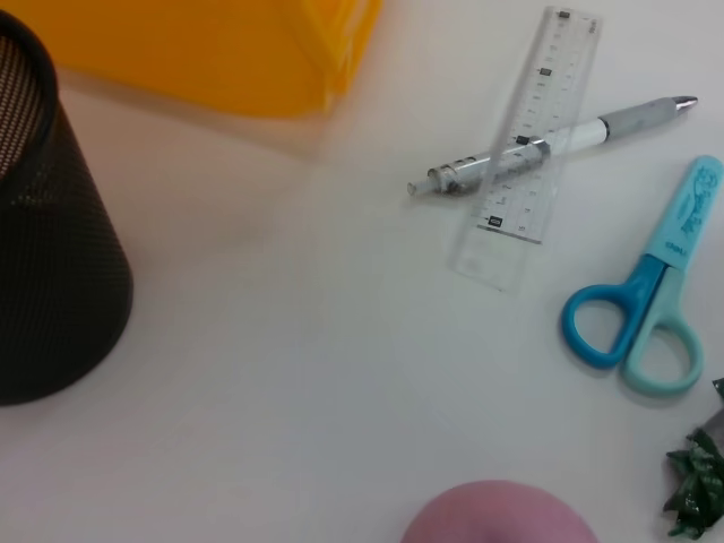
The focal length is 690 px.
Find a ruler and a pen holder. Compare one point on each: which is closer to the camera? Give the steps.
Ruler: pixel (516, 192), depth: about 29.5 cm
Pen holder: pixel (66, 283), depth: about 20.2 cm
Compare the depths: 20.2 < 29.5
Closer to the camera: pen holder
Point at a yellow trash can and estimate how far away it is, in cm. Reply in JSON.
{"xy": [247, 57], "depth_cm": 26.0}
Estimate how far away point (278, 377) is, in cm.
24.6
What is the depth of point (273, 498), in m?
0.226
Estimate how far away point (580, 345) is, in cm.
25.7
